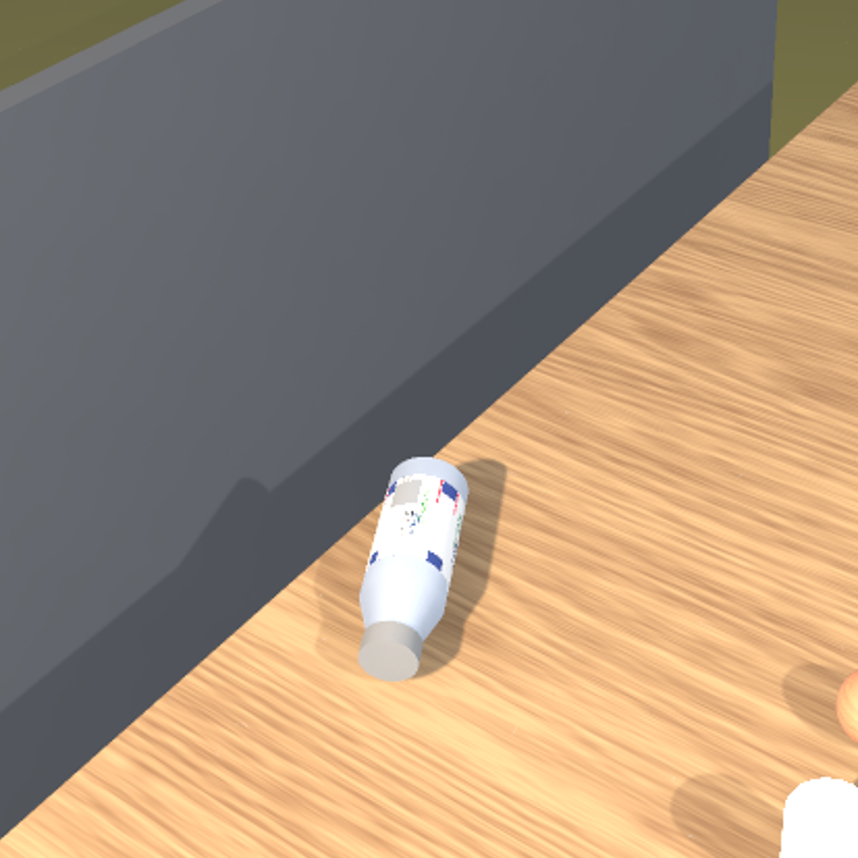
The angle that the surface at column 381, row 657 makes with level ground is 90°.
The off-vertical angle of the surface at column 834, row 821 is 90°.
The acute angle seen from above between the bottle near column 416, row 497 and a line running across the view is 81°.
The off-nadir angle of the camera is 51°.
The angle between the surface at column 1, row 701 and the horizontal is 90°.
